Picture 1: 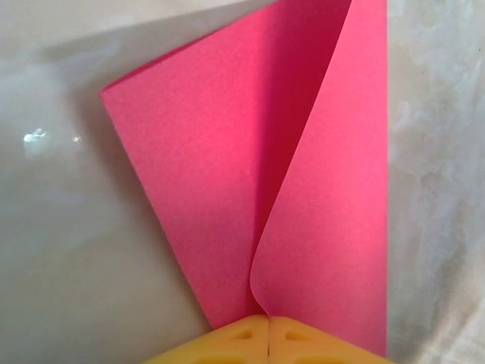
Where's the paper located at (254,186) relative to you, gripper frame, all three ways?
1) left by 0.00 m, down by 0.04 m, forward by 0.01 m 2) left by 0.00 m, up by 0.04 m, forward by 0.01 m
2

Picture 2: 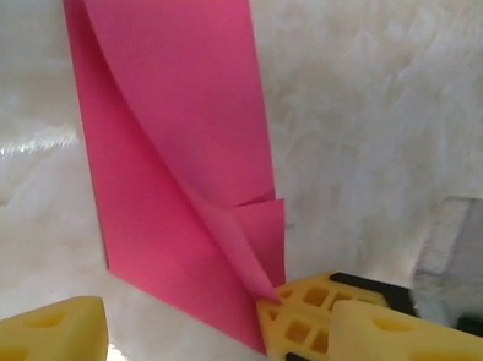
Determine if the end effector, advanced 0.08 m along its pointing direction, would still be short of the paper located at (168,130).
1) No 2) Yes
2

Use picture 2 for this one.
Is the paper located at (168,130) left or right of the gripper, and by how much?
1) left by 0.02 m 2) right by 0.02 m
1

